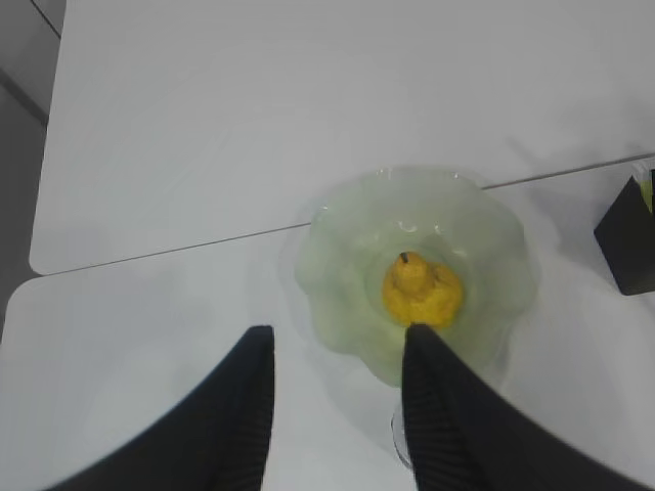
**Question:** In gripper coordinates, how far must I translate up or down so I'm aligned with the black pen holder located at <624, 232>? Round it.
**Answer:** 9 centimetres down

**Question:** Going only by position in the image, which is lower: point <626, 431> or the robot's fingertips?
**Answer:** point <626, 431>

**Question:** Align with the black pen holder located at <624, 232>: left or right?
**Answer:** right

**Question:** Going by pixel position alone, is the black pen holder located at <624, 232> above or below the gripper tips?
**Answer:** above

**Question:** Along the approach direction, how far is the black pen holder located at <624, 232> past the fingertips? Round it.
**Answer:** 32 centimetres

